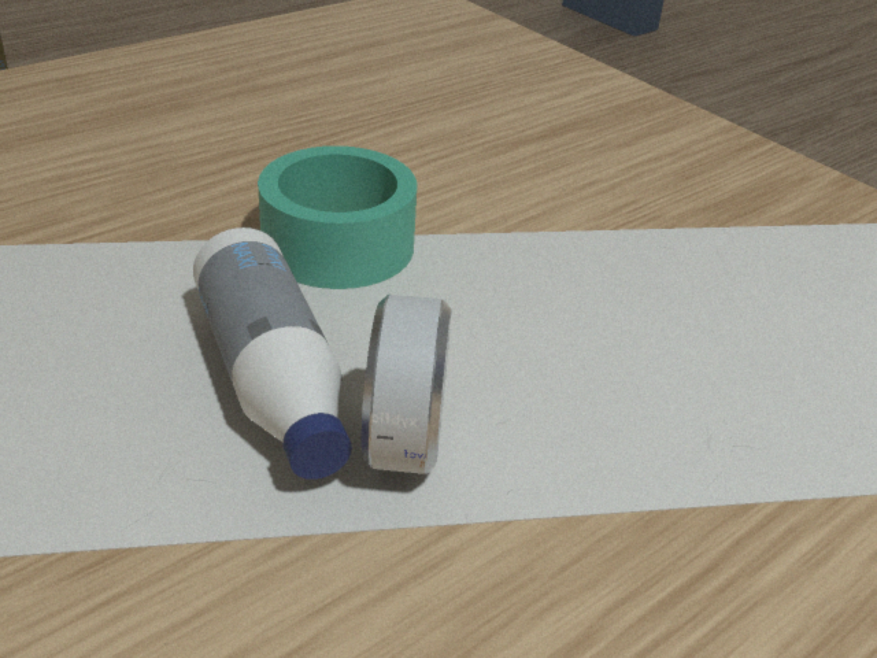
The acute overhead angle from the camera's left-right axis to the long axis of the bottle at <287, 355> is 67 deg.
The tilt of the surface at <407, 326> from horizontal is 12 deg.
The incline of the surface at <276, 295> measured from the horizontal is 12 deg.
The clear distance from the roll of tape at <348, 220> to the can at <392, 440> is 99 millimeters.
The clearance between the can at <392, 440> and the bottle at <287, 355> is 5 millimeters.
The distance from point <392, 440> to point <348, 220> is 187 millimeters.
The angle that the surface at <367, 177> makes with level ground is 90 deg.
